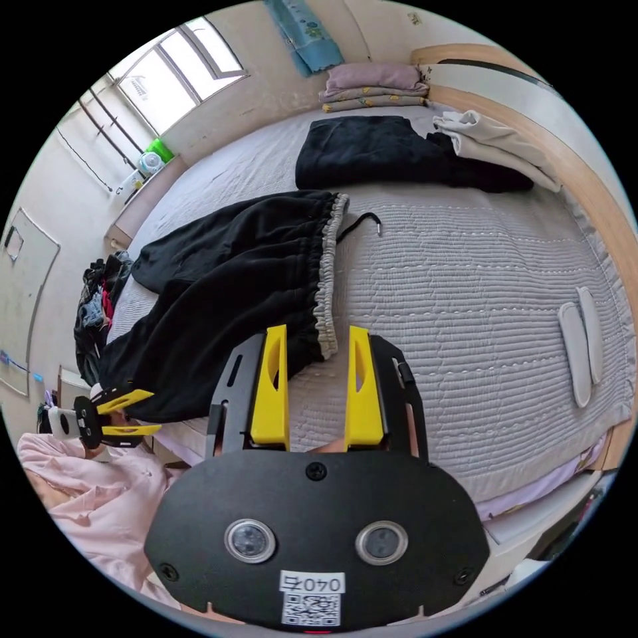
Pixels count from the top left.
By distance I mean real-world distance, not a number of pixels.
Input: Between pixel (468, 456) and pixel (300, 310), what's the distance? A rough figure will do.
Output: 11 in
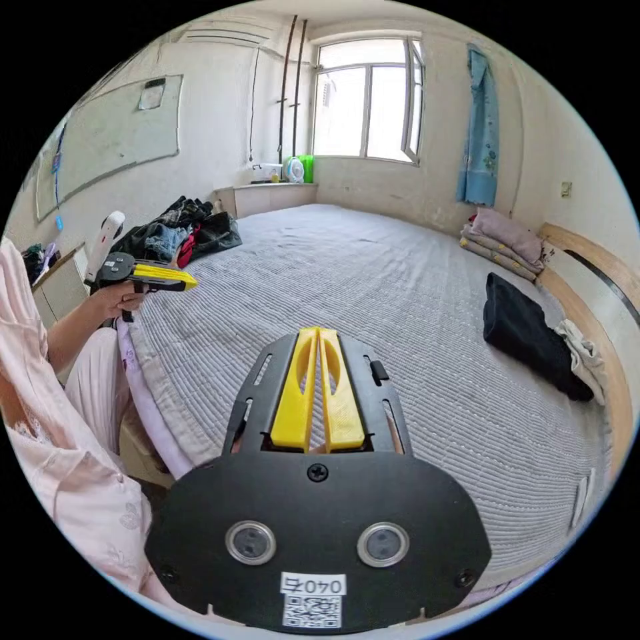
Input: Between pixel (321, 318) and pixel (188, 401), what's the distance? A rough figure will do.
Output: 13 in
